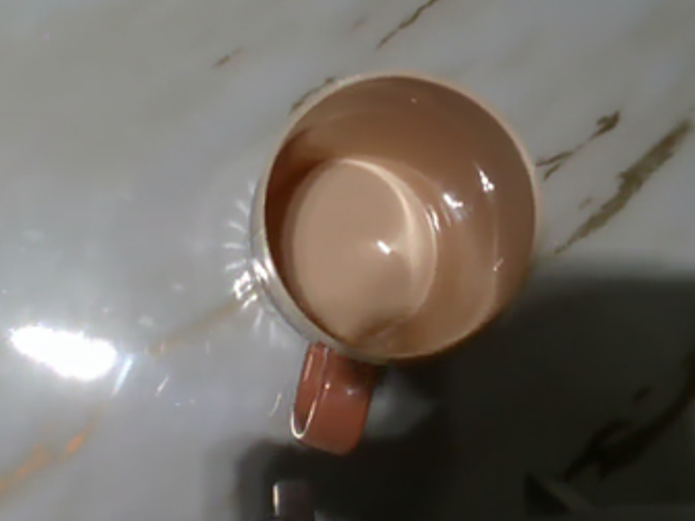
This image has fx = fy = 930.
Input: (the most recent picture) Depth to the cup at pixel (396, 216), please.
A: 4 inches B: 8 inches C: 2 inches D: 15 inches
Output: D: 15 inches
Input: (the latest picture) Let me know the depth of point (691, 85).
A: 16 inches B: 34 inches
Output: A: 16 inches
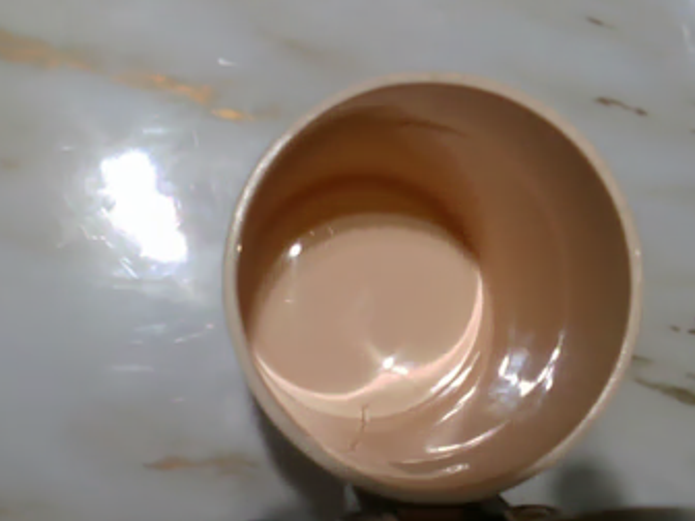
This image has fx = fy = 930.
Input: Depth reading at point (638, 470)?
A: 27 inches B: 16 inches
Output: B: 16 inches
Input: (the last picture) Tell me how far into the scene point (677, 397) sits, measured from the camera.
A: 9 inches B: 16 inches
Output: B: 16 inches
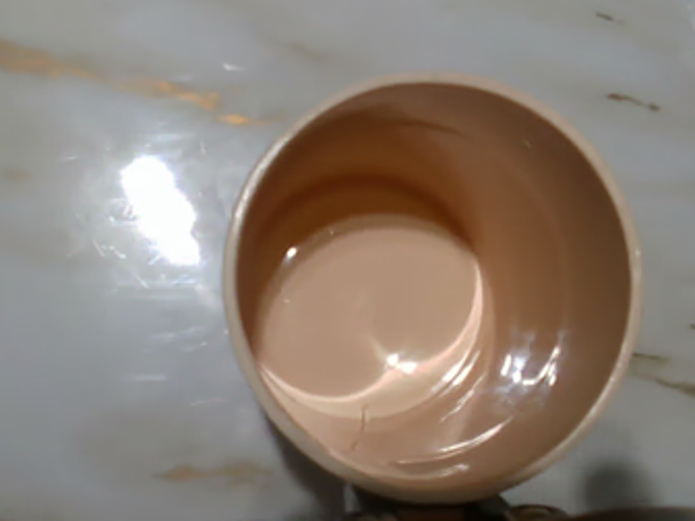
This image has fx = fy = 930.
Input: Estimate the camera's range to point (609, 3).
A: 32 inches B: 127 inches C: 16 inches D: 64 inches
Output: C: 16 inches
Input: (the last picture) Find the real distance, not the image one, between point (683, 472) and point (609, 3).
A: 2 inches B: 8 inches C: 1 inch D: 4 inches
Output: B: 8 inches
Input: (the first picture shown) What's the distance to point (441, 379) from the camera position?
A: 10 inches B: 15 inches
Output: B: 15 inches
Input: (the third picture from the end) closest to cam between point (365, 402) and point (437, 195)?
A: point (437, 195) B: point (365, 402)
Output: B: point (365, 402)
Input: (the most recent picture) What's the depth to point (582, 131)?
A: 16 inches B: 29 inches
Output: A: 16 inches
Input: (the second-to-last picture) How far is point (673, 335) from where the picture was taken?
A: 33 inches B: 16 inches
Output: B: 16 inches
